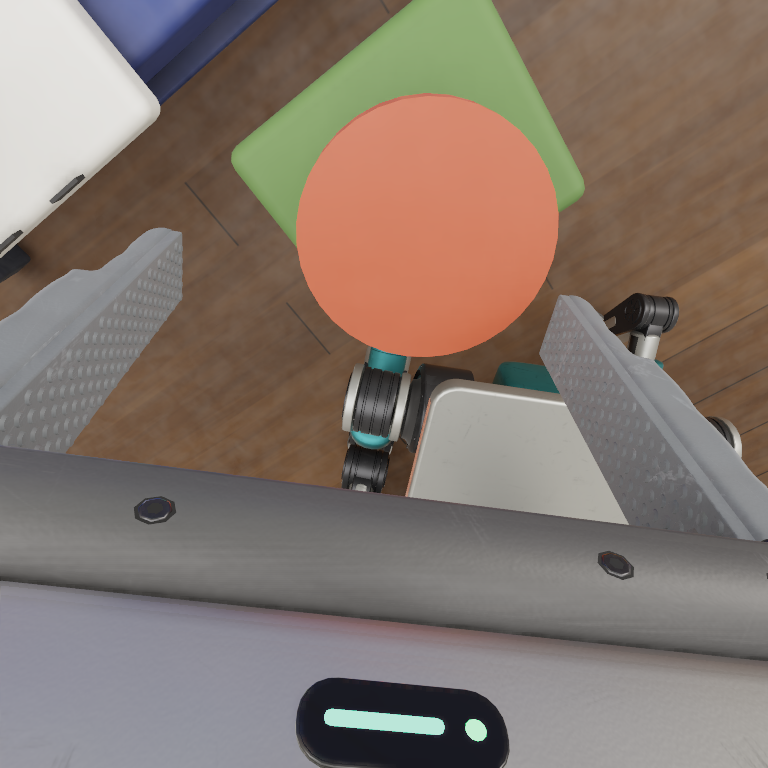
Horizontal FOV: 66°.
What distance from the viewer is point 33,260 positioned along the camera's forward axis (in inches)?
44.04

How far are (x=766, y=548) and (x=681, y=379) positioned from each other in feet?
4.304

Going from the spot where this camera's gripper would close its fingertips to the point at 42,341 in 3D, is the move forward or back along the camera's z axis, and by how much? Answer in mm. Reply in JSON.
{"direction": "back", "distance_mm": 87}

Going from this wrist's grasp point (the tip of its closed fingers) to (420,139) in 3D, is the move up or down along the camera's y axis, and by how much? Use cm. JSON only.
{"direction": "up", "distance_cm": 4.3}

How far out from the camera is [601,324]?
187 mm

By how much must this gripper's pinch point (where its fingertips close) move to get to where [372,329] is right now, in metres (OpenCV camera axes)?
(0.000, 0.011, 0.004)

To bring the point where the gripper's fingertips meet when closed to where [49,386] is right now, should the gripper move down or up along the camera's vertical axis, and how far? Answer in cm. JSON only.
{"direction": "down", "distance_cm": 3.1}

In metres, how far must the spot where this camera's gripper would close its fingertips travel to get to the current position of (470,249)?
0.037

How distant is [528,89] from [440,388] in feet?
1.460

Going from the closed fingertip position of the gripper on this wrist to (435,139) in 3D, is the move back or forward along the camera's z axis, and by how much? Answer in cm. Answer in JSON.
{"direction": "back", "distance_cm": 2.7}

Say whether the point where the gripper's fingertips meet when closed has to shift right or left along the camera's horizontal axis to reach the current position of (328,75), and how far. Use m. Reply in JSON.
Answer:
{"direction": "left", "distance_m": 0.021}

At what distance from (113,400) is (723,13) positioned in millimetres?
1325

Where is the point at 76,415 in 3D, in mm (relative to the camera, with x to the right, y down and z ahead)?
(-68, 7, 131)

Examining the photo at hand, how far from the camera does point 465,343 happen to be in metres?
0.213

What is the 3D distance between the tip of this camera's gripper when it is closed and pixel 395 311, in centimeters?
1.0

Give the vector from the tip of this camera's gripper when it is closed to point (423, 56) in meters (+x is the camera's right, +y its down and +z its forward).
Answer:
(0.022, -0.115, 0.057)

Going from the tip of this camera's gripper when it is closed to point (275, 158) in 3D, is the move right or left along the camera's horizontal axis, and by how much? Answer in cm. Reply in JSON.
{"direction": "left", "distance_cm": 4.8}

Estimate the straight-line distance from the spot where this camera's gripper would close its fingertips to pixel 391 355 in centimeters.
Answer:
72.0

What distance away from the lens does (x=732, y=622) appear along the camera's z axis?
2.82 inches

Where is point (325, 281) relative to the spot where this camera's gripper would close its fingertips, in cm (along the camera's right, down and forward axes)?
(-1.5, -0.4, -0.5)
